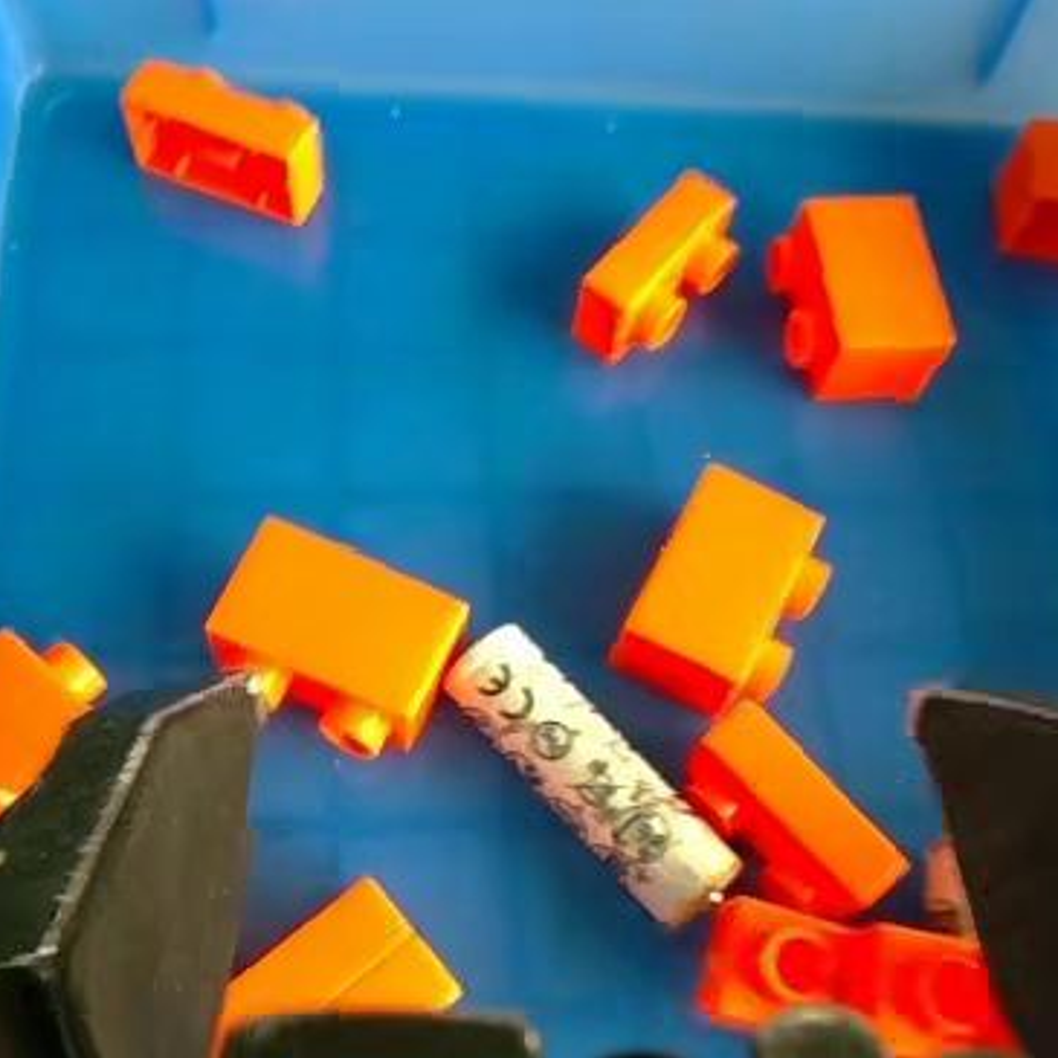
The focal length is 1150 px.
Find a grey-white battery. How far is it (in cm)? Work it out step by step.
Position in the image: (572, 755)
Opposite edges: (469, 648), (709, 900)
Size in pixels = √((709 - 469)² + (900 - 648)²) = 348 px
True size ≈ 4.7 cm
Distance = focal length · true size / size in pixels = 1150 · 4.7 / 348 = 15.5 cm
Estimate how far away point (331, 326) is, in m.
0.186
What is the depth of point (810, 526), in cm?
16.5
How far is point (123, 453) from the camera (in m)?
0.173
